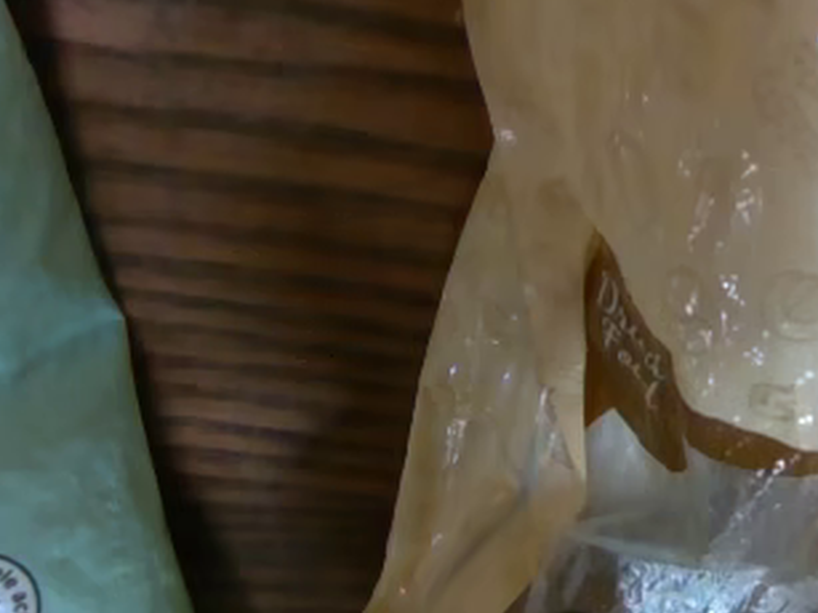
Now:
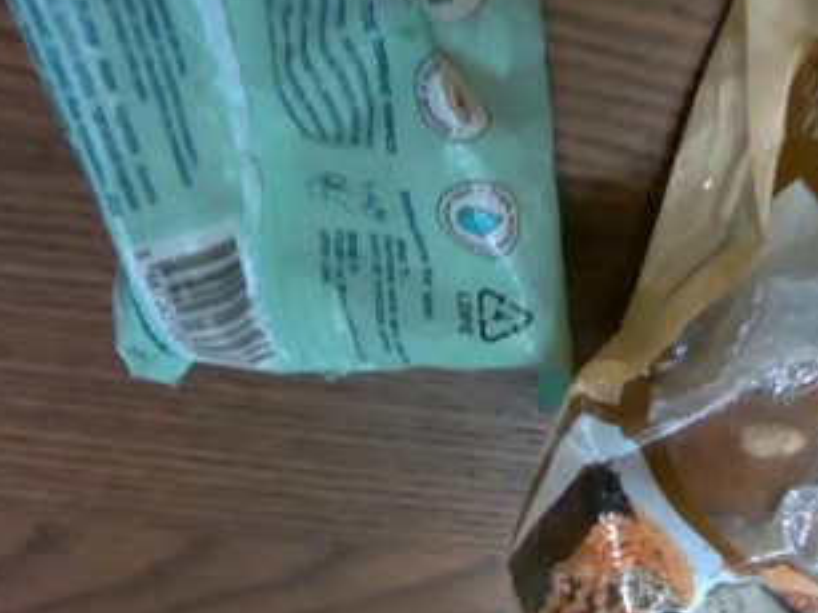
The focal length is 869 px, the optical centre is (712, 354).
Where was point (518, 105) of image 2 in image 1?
[21, 423]
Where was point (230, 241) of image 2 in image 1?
out of view
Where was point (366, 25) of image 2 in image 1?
out of view
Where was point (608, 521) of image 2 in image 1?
out of view
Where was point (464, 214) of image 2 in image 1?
out of view
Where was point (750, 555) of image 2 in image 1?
out of view
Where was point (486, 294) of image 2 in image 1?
out of view
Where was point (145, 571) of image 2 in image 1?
out of view
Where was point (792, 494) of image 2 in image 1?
out of view
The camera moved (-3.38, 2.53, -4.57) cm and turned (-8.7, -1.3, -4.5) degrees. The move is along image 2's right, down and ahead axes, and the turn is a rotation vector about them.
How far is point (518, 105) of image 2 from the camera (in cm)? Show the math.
Same point in image 1: (21, 423)
Lens distortion: too large to triangulate
Depth ≈ 12.7 cm
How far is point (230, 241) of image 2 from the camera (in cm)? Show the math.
Same point in image 1: out of view, so can't triangulate
Depth ≈ 13.3 cm
